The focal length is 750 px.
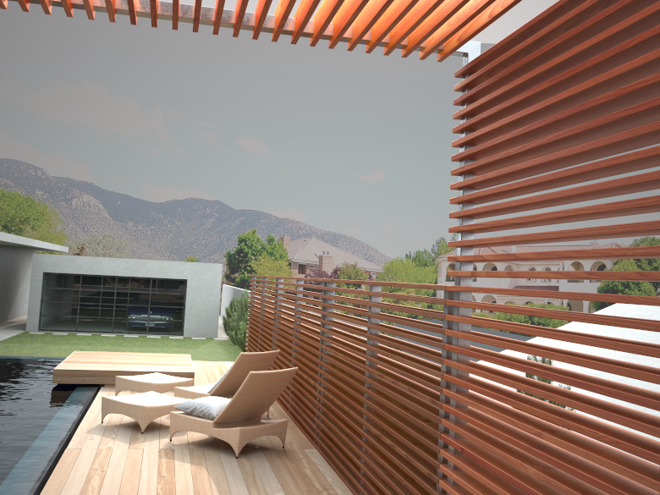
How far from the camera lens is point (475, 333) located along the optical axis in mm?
4134

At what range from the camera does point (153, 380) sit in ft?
33.3

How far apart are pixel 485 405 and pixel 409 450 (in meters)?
1.38

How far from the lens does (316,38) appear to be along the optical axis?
13.6 feet

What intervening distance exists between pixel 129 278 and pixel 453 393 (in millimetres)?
25193

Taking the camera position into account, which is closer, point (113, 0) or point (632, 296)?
point (632, 296)

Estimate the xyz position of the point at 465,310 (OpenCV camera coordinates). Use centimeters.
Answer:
(78, 36, 431)

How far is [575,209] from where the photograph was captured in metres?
3.04

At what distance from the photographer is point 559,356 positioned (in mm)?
3108

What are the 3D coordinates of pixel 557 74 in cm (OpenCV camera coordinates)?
(105, -80, 340)

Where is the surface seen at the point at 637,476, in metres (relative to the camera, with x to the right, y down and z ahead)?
(1.04, 0.78, 2.57)

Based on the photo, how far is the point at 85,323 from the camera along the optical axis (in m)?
27.7

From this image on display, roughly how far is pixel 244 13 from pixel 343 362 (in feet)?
13.2

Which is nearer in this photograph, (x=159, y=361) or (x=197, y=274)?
(x=159, y=361)

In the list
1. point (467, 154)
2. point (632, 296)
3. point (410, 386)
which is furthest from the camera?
point (410, 386)

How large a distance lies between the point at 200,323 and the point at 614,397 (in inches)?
1042

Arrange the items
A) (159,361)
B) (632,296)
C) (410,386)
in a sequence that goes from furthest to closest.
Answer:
(159,361) > (410,386) > (632,296)

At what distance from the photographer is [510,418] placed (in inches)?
139

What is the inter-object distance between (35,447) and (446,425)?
4.67 meters

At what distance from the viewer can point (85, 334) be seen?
2690 cm

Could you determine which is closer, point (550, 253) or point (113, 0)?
point (550, 253)

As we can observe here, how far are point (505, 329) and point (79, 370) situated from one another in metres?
8.75

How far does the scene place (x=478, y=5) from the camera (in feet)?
11.7
